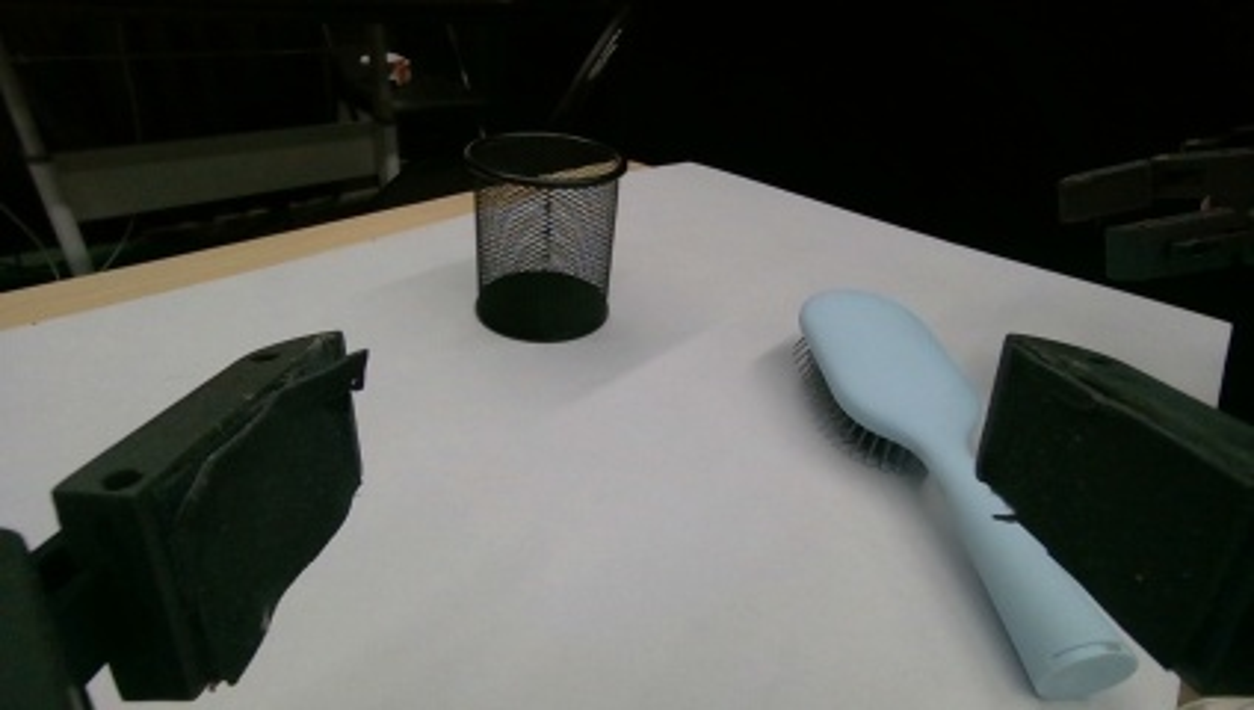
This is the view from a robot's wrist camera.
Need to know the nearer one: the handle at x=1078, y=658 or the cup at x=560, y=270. The handle sits closer.
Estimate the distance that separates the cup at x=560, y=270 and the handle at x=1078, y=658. Close to 27 centimetres.
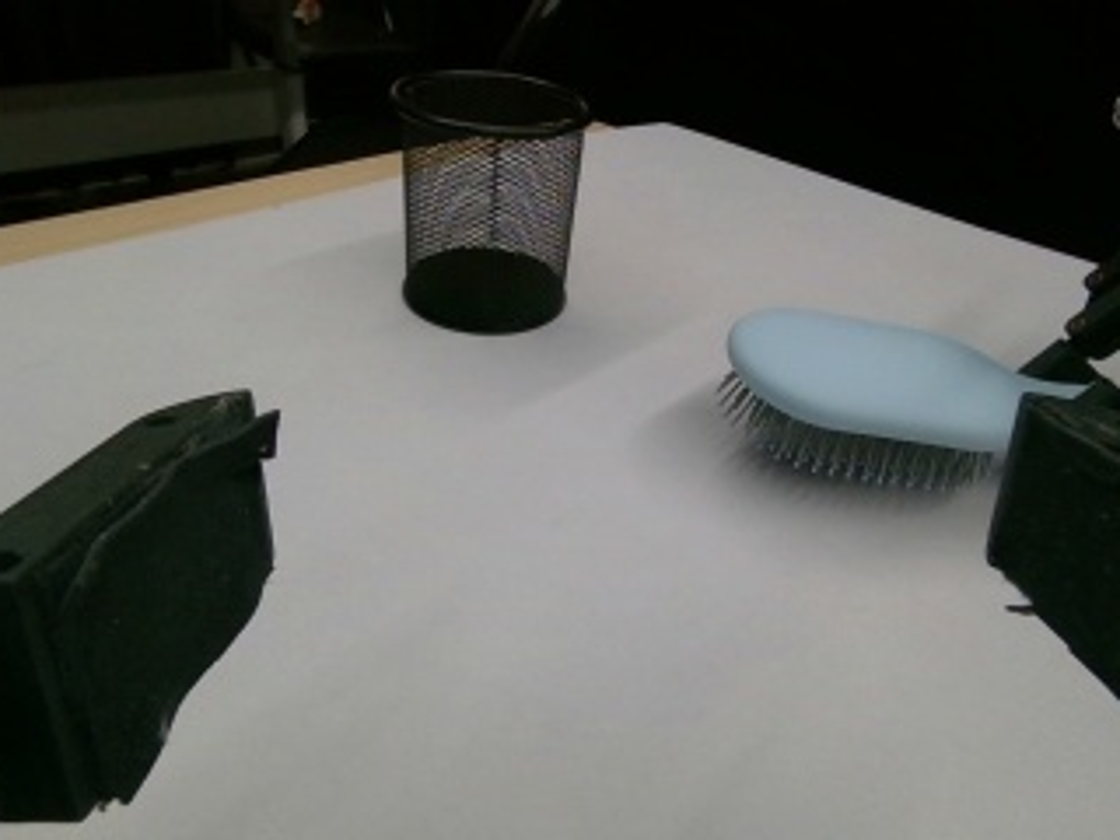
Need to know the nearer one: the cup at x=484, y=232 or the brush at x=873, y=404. The brush sits closer.
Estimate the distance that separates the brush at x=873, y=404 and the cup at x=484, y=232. Close to 18 centimetres.
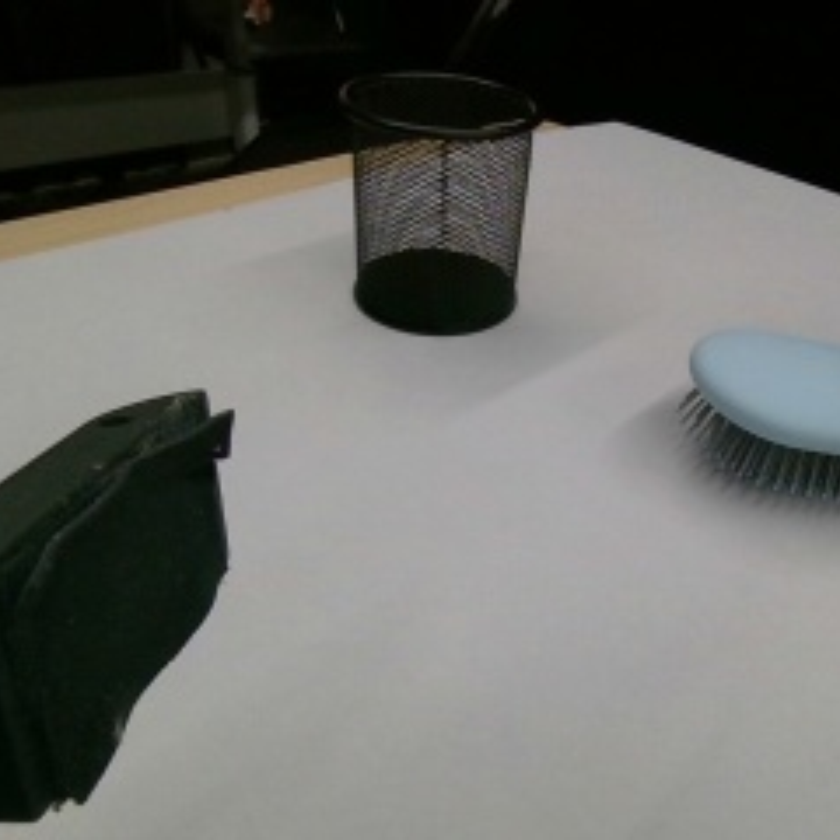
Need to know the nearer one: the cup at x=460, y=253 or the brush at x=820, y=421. The brush sits closer.
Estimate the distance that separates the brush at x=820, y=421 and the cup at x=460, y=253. Close to 17 centimetres.
